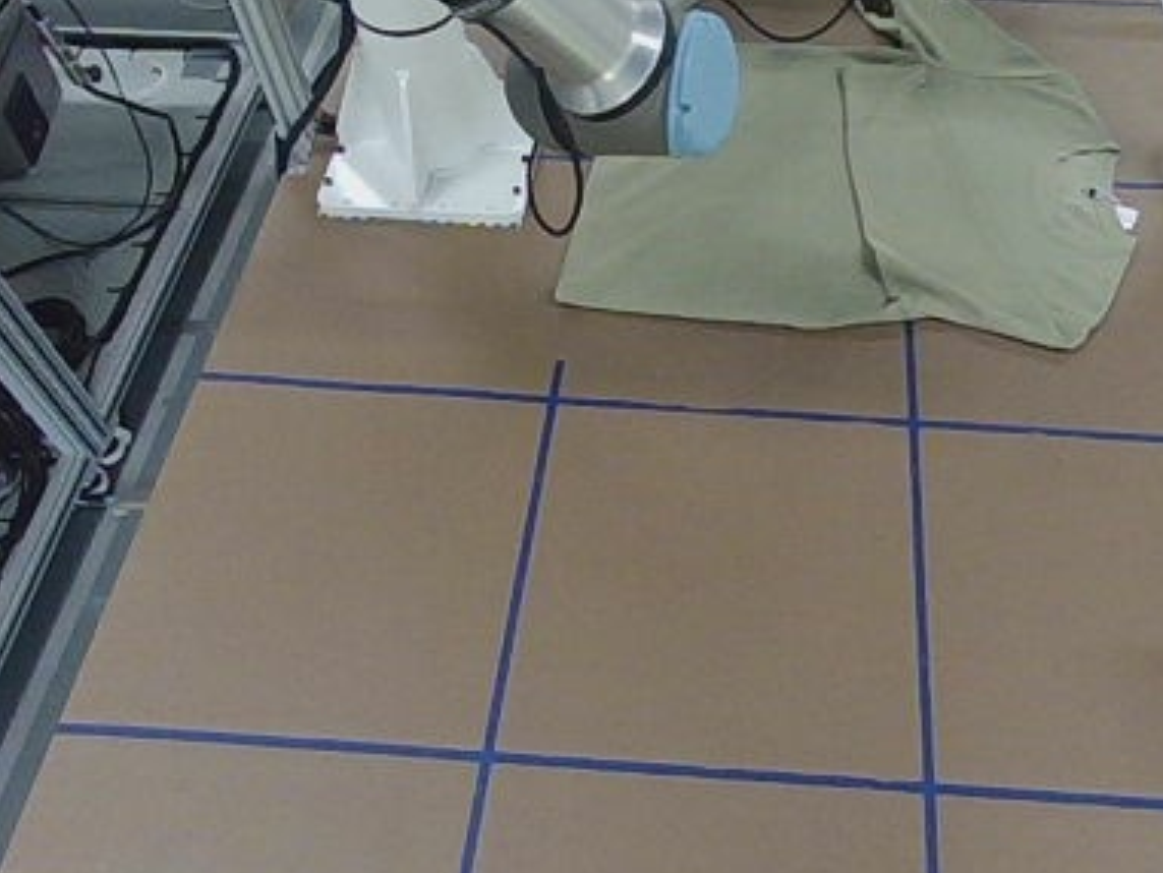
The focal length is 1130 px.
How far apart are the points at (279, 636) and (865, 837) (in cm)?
58.2
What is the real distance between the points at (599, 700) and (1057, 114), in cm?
101.5
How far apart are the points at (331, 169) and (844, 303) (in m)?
0.680
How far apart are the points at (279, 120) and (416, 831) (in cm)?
90.8
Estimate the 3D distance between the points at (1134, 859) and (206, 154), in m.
2.399
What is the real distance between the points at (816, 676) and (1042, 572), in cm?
25.8
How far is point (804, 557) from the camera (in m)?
1.144
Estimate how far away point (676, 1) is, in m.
1.148
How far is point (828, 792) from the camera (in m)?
1.003
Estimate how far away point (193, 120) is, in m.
2.582
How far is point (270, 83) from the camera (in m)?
1.376
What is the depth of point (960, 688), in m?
1.058
